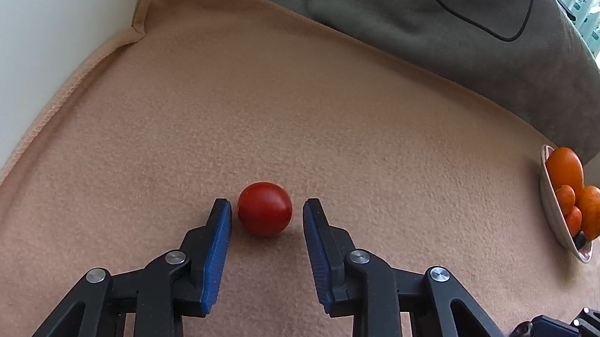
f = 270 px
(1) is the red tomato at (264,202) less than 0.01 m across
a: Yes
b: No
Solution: b
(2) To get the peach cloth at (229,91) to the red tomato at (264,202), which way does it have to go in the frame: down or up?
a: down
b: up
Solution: a
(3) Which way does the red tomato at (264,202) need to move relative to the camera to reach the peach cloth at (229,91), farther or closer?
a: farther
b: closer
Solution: a
